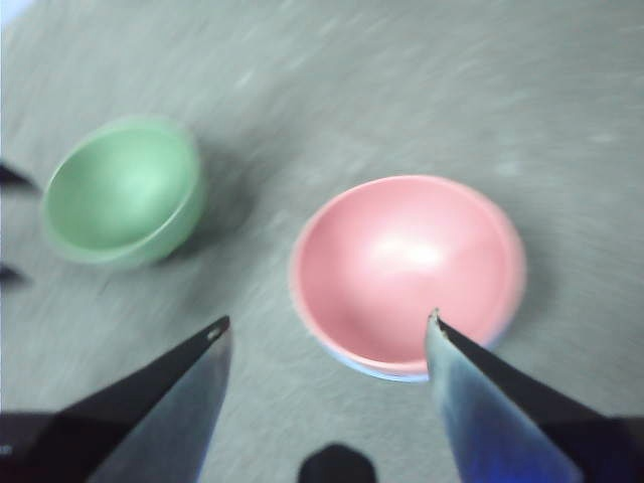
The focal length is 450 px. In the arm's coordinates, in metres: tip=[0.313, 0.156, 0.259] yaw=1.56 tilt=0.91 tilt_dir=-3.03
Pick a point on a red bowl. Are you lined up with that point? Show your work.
Red bowl: at (398, 247)
Spot straight below the gripper: (374, 436)
Offset right in the image ≈ 0.028 m
Offset up in the image ≈ 0.141 m
Image right, in the arm's axes = (cos(yaw), sin(yaw)) = (cos(1.56), sin(1.56)) = (0.011, 1.000)
Image up, in the arm's axes = (-sin(yaw), cos(yaw)) = (-1.000, 0.011)
Move = offset right * image right + offset up * image up = 0.028 * (0.011, 1.000) + 0.141 * (-1.000, 0.011) = (-0.141, 0.030) m
Goal = tip + move = (0.313, 0.156) + (-0.141, 0.030) = (0.172, 0.186) m
Distance to move = sqrt((-0.141)^2 + 0.030^2) = 0.144 m
Lined up (within 0.02 m)? 0.144 >= 0.02, so no
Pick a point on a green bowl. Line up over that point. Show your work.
Green bowl: at (124, 201)
Spot straight below the gripper: (374, 436)
Offset right in the image ≈ -0.249 m
Offset up in the image ≈ 0.227 m
Image right, in the arm's axes = (cos(yaw), sin(yaw)) = (cos(1.56), sin(1.56)) = (0.011, 1.000)
Image up, in the arm's axes = (-sin(yaw), cos(yaw)) = (-1.000, 0.011)
Move = offset right * image right + offset up * image up = -0.249 * (0.011, 1.000) + 0.227 * (-1.000, 0.011) = (-0.230, -0.247) m
Goal = tip + move = (0.313, 0.156) + (-0.230, -0.247) = (0.083, -0.091) m
Distance to move = sqrt((-0.230)^2 + (-0.247)^2) = 0.338 m
Lined up before the move (within 0.02 m)? 0.338 >= 0.02, so no
